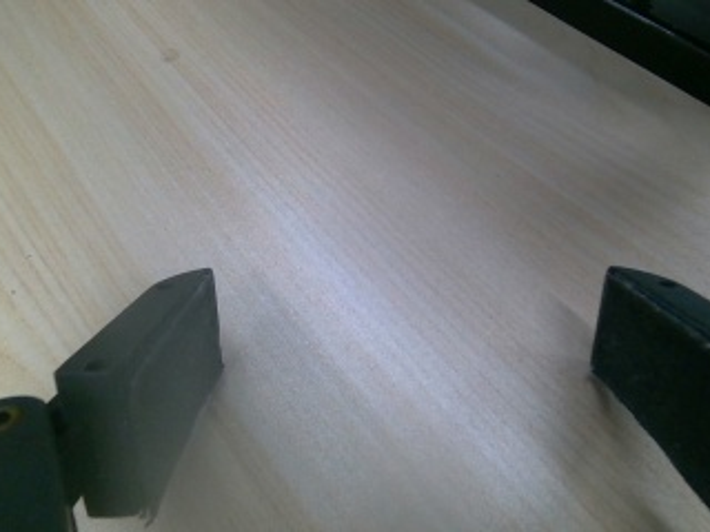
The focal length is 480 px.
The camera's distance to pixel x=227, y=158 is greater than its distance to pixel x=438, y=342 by three centimetres.
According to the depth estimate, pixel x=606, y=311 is eight centimetres from the camera.
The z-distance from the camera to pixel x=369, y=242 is twelve centimetres.
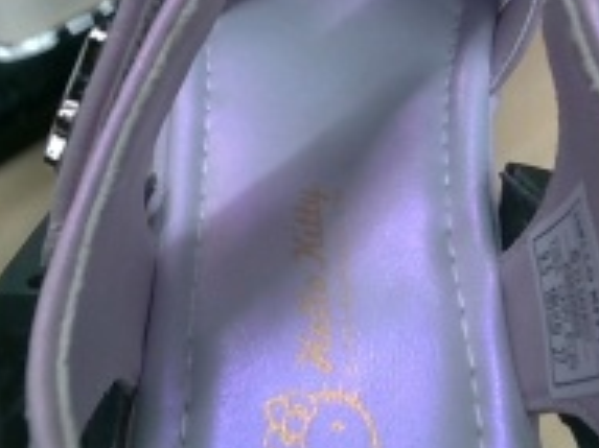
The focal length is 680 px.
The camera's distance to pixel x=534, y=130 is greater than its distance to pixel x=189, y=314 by thirteen centimetres.
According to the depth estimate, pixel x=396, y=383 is eight centimetres from the camera.
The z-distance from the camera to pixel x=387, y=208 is nine centimetres.
